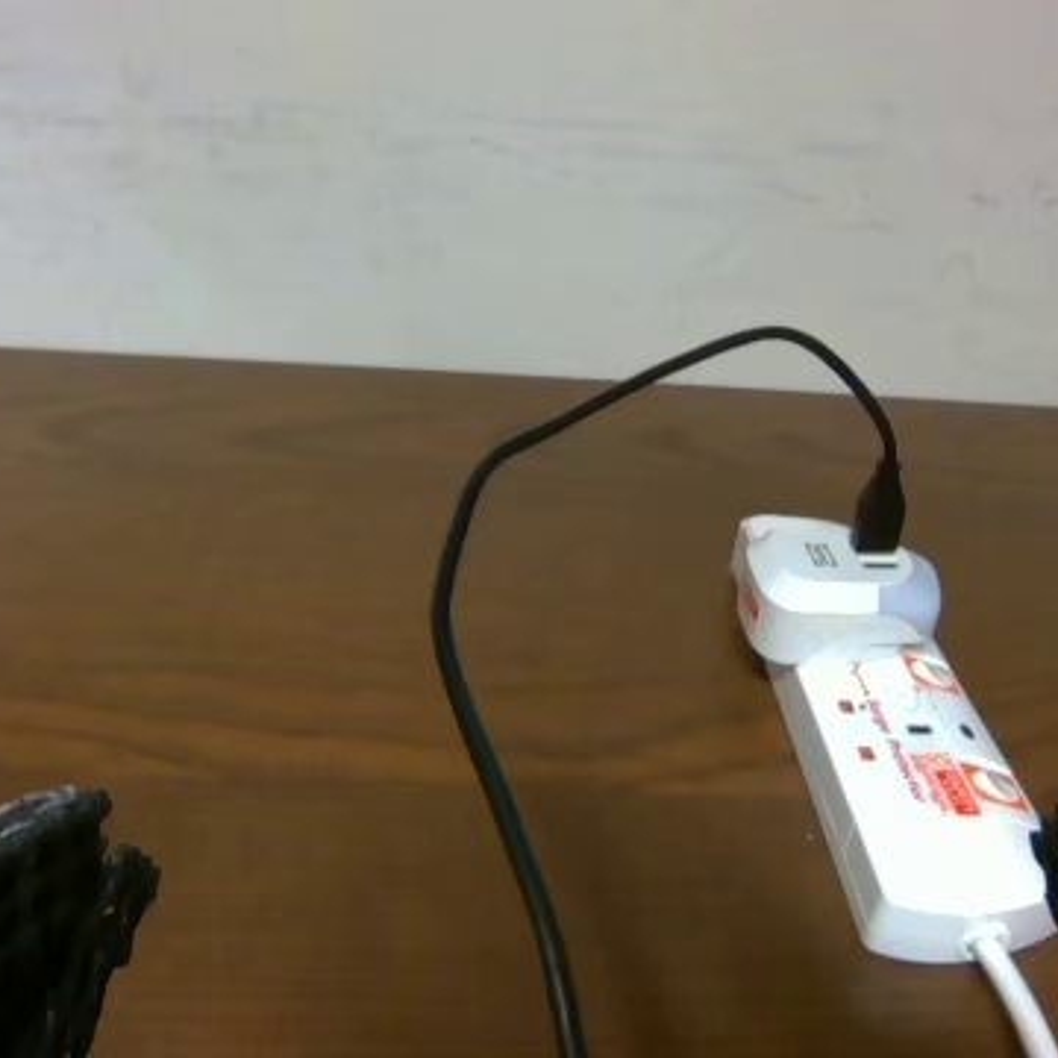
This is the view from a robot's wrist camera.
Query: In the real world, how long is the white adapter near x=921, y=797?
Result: roughly 6.1 in
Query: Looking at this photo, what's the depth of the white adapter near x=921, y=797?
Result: roughly 11.6 in
